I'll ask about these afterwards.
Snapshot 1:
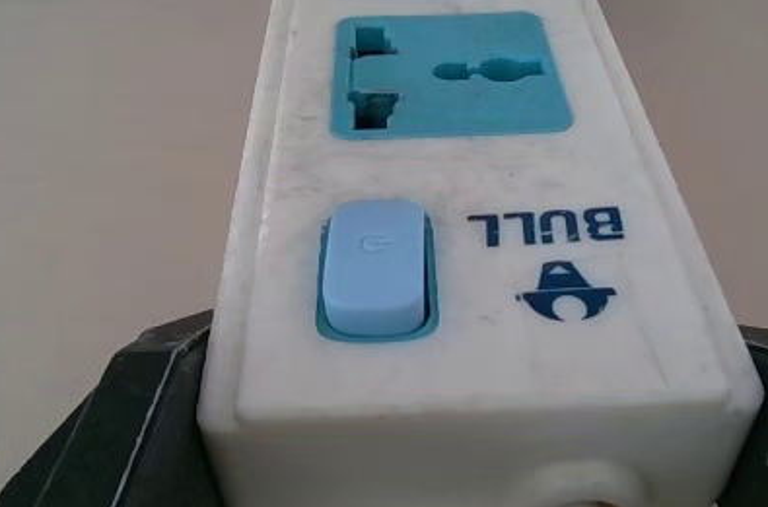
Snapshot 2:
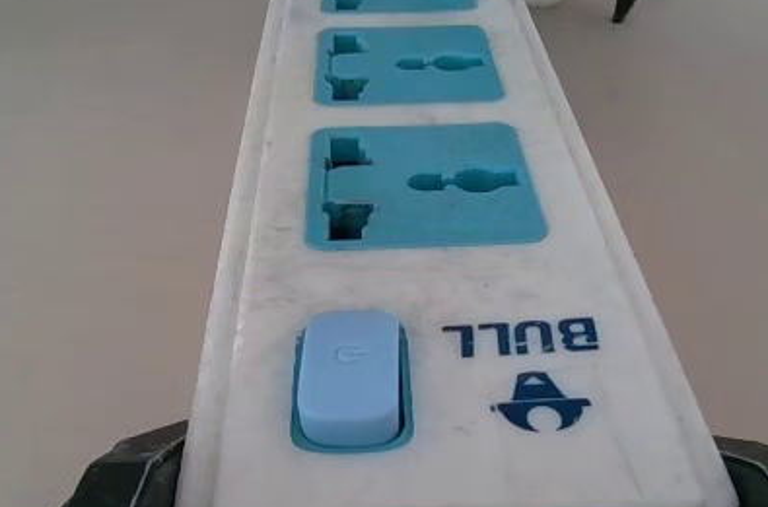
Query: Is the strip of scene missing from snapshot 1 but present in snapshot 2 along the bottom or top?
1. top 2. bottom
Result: 1.
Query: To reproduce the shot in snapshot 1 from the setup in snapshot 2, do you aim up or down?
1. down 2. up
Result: 1.
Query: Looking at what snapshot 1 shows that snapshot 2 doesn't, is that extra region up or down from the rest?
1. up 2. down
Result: 2.
